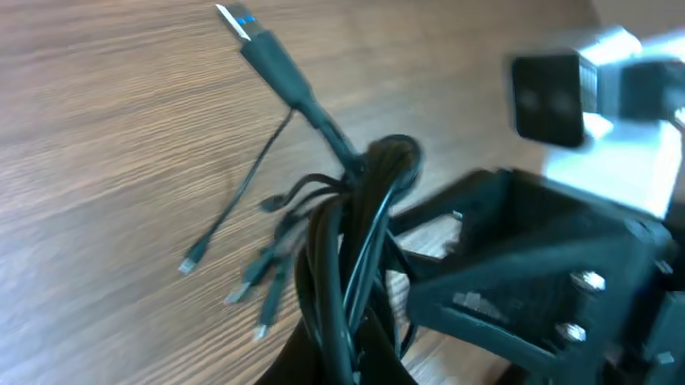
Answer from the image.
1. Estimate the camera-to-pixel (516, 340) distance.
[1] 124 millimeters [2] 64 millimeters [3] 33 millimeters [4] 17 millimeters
[1] 124 millimeters
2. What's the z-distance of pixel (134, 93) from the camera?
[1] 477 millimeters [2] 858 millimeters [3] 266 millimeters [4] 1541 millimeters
[3] 266 millimeters
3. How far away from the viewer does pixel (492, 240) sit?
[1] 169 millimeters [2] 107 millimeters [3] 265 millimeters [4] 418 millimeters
[1] 169 millimeters
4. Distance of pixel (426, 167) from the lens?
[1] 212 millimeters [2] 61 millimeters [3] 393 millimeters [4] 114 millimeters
[3] 393 millimeters
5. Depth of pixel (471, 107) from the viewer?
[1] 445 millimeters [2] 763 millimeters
[1] 445 millimeters
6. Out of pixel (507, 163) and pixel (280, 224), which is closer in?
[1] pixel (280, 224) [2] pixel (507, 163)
[1] pixel (280, 224)
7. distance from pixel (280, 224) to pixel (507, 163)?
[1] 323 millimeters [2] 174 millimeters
[1] 323 millimeters
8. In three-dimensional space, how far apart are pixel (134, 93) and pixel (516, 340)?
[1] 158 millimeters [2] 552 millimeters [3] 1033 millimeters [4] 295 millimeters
[4] 295 millimeters
